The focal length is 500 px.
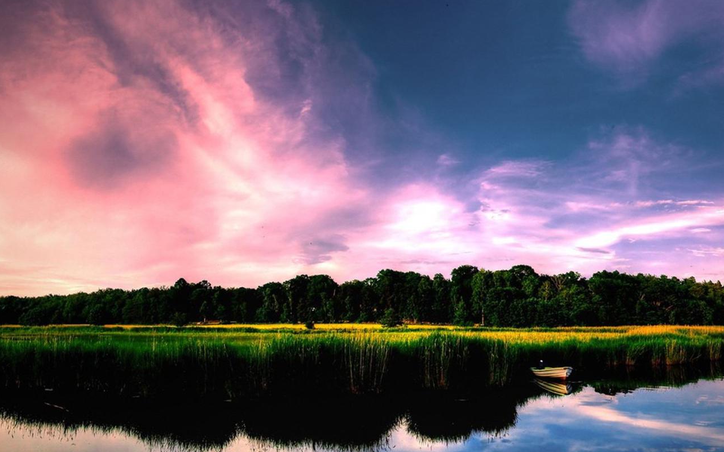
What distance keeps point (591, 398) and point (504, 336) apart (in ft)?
41.0

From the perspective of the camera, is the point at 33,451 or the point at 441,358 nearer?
the point at 33,451

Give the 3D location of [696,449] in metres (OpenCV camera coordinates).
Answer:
(8.06, 5.41, 11.45)

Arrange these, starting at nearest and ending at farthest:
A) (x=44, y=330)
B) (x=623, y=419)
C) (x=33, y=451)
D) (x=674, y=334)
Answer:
1. (x=33, y=451)
2. (x=623, y=419)
3. (x=674, y=334)
4. (x=44, y=330)

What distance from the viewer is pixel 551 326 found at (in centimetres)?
6601

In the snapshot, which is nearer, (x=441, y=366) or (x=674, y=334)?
(x=441, y=366)

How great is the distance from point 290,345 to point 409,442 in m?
6.98

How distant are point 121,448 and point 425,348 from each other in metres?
11.4

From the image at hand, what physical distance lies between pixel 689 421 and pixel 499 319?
6212 cm

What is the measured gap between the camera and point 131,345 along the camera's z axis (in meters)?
20.1

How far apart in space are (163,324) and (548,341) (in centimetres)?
6112

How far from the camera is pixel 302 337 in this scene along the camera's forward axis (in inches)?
769

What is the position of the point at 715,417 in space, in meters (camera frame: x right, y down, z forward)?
(10.98, 6.00, 14.77)

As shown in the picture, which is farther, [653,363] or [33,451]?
[653,363]

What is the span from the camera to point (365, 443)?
11.9 metres

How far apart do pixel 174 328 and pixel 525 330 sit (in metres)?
38.3

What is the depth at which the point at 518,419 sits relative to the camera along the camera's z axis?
48.0ft

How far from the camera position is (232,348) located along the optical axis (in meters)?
18.6

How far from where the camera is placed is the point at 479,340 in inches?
847

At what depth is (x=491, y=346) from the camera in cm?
2117

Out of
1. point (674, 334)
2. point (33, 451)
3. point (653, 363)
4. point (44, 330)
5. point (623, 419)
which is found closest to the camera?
point (33, 451)

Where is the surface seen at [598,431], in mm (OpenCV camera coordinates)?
(6496, 5670, 13191)

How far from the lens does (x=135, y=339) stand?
34.0 meters
